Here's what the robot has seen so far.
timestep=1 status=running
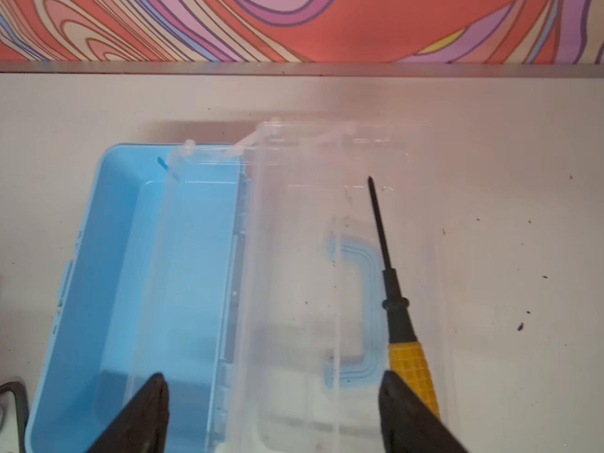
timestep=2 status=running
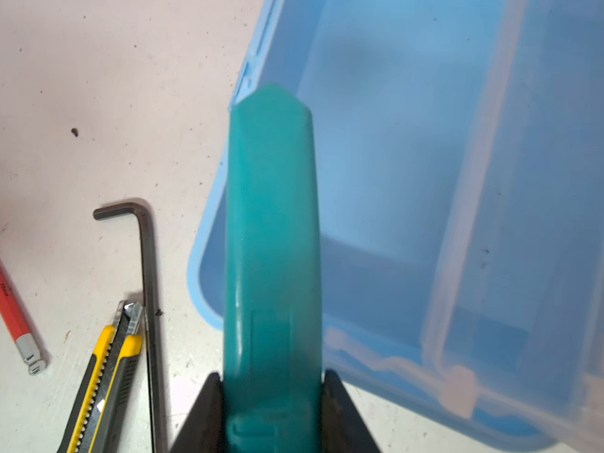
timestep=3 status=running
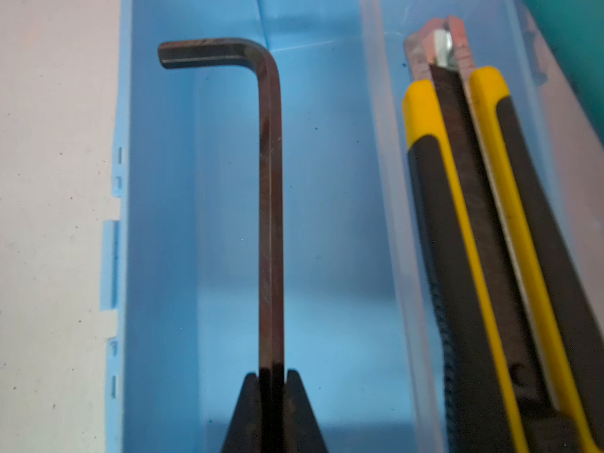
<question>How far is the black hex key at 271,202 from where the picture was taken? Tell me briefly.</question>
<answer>Approximately 0.092 m.</answer>
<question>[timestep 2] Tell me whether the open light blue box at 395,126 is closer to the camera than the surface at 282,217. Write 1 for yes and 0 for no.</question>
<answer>0</answer>
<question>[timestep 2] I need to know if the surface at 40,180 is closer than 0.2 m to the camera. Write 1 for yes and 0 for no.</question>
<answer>0</answer>
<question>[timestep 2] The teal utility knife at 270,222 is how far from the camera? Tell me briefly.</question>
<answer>Around 0.086 m.</answer>
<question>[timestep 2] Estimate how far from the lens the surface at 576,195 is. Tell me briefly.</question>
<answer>Approximately 0.192 m.</answer>
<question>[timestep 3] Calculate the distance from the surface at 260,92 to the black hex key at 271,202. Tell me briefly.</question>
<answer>Around 0.033 m, point to point.</answer>
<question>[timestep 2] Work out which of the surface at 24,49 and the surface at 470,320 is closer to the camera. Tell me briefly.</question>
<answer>The surface at 470,320 is closer to the camera.</answer>
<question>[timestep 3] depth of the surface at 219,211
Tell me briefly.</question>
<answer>About 0.184 m from the camera.</answer>
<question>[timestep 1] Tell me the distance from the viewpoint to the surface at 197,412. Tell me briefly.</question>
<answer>About 0.300 m from the camera.</answer>
